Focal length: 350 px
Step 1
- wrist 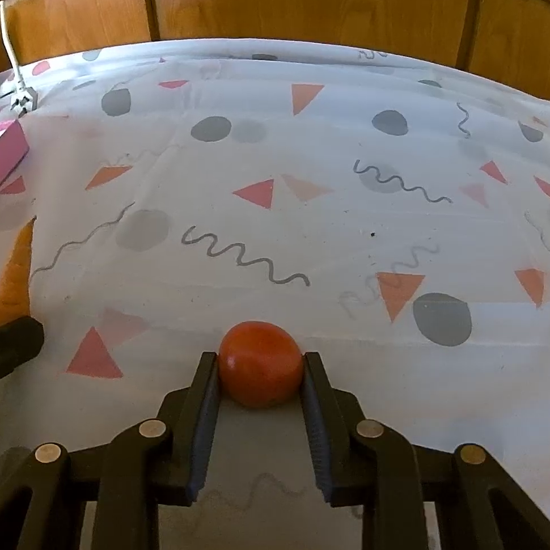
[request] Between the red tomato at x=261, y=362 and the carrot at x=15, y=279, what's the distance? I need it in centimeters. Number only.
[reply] 10.7
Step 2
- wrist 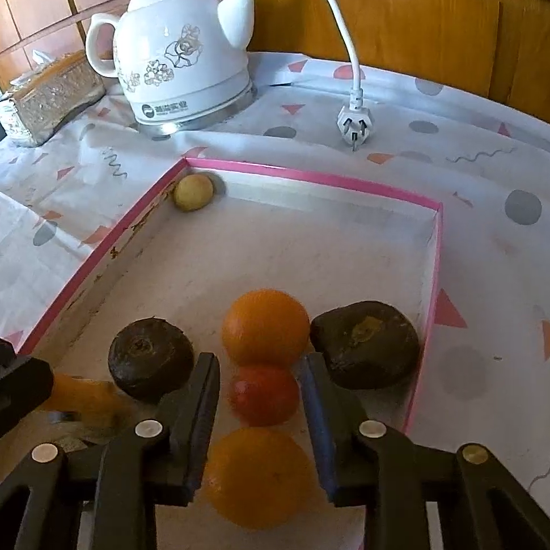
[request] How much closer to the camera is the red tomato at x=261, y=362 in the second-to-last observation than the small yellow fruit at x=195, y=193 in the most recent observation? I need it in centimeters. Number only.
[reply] 13.3
